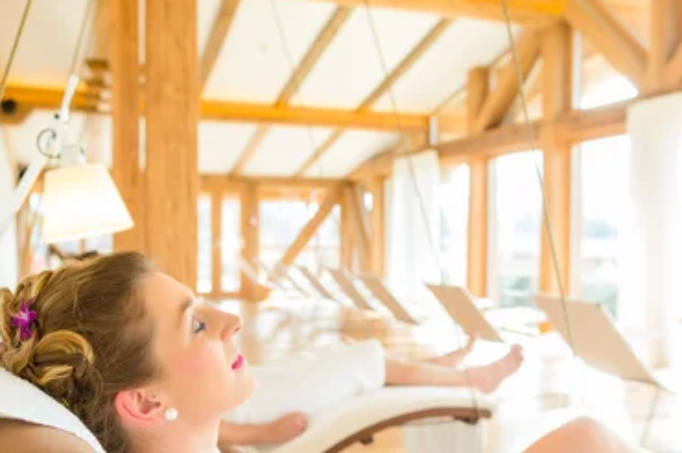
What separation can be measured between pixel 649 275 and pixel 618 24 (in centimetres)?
218

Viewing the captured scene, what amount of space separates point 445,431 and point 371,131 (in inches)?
325

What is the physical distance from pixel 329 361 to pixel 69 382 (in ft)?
5.78

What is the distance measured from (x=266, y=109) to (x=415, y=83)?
1.83 m

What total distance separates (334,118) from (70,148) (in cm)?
724

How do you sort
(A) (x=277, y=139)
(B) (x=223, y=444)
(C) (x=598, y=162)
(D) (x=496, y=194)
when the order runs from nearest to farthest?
(B) (x=223, y=444)
(C) (x=598, y=162)
(D) (x=496, y=194)
(A) (x=277, y=139)

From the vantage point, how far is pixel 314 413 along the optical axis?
249cm

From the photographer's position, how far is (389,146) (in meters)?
10.9

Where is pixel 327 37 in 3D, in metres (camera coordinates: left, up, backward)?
(0.13, 1.81, -7.57)

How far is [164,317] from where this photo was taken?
3.33 feet

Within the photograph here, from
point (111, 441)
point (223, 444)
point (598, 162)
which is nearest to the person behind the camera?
point (111, 441)

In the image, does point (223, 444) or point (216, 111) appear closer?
point (223, 444)

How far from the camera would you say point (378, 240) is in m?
11.4

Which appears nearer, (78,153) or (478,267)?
(78,153)

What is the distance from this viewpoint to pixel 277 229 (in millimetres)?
12708

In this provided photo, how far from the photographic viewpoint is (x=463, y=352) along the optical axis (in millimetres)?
2980

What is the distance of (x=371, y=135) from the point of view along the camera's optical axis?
10.8 metres

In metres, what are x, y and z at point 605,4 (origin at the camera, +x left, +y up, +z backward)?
(-2.20, 1.84, -6.44)

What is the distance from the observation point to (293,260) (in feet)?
42.1

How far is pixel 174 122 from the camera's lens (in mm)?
3712

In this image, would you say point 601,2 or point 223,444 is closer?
point 223,444

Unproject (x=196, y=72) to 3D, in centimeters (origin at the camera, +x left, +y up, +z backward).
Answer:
(69, 73, -376)

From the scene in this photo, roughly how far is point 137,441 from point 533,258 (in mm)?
7621
